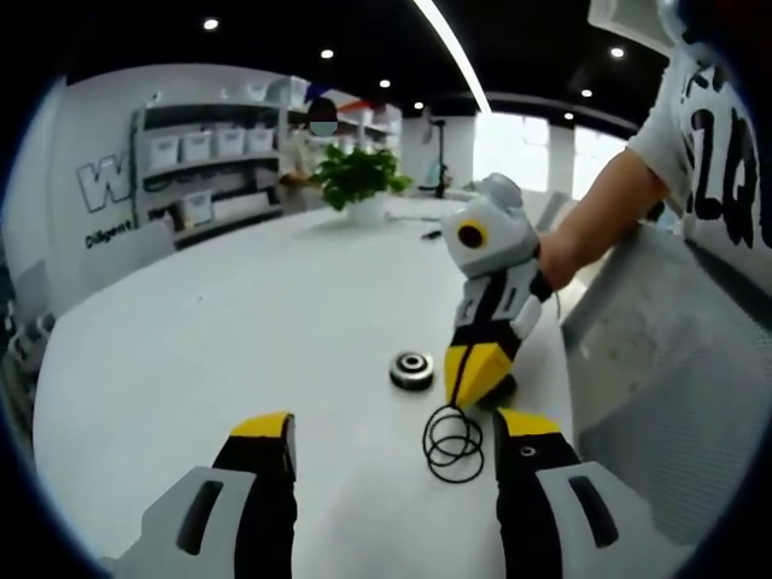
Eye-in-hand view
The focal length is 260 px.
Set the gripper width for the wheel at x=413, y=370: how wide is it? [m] The real width of the wheel at x=413, y=370 is roughly 0.040 m.
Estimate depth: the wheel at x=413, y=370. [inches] The depth of the wheel at x=413, y=370 is 9.1 in.
